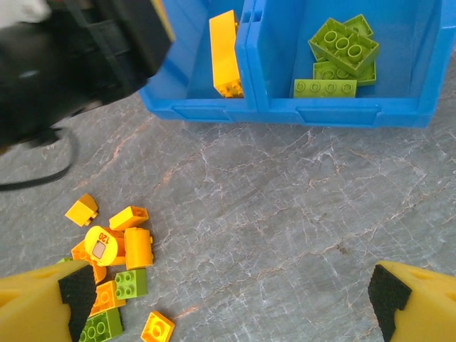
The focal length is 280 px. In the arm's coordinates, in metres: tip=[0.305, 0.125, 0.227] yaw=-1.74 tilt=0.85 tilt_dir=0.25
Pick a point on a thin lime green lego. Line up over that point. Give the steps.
Thin lime green lego: pixel (103, 327)
Going straight down, the gripper lands at: (322, 261)
Error right in the image ≈ -0.264 m
Error up in the image ≈ -0.079 m
Image right, in the arm's axes = (cos(yaw), sin(yaw)) = (cos(-1.74), sin(-1.74)) = (-0.168, -0.986)
Image up, in the arm's axes = (-sin(yaw), cos(yaw)) = (0.986, -0.168)
Move = error right * image right + error up * image up = -0.264 * (-0.168, -0.986) + (-0.079) * (0.986, -0.168) = (-0.034, 0.274) m
Goal = tip + move = (0.305, 0.125) + (-0.034, 0.274) = (0.271, 0.399) m
Distance to move = sqrt((-0.034)^2 + 0.274^2) = 0.276 m
Lined up before the move (within 0.02 m)? 0.276 >= 0.02, so no
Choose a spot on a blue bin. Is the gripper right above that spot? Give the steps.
Blue bin: pixel (281, 28)
Going straight down, the gripper lands at: (322, 261)
Error right in the image ≈ -0.009 m
Error up in the image ≈ 0.233 m
Image right, in the arm's axes = (cos(yaw), sin(yaw)) = (cos(-1.74), sin(-1.74)) = (-0.168, -0.986)
Image up, in the arm's axes = (-sin(yaw), cos(yaw)) = (0.986, -0.168)
Move = error right * image right + error up * image up = -0.009 * (-0.168, -0.986) + 0.233 * (0.986, -0.168) = (0.231, -0.030) m
Goal = tip + move = (0.305, 0.125) + (0.231, -0.030) = (0.536, 0.095) m
Distance to move = sqrt(0.231^2 + (-0.030)^2) = 0.233 m
Lined up (within 0.02 m)? 0.233 >= 0.02, so no
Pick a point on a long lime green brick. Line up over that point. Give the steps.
Long lime green brick: pixel (306, 88)
Going straight down, the gripper lands at: (322, 261)
Error right in the image ≈ 0.005 m, ignoring height (the point only appears left of the landing spot because of the viewpoint)
Error up in the image ≈ 0.176 m
Image right, in the arm's axes = (cos(yaw), sin(yaw)) = (cos(-1.74), sin(-1.74)) = (-0.168, -0.986)
Image up, in the arm's axes = (-sin(yaw), cos(yaw)) = (0.986, -0.168)
Move = error right * image right + error up * image up = 0.005 * (-0.168, -0.986) + 0.176 * (0.986, -0.168) = (0.173, -0.034) m
Goal = tip + move = (0.305, 0.125) + (0.173, -0.034) = (0.478, 0.091) m
Distance to move = sqrt(0.173^2 + (-0.034)^2) = 0.176 m
Lined up before the move (within 0.02 m)? 0.176 >= 0.02, so no
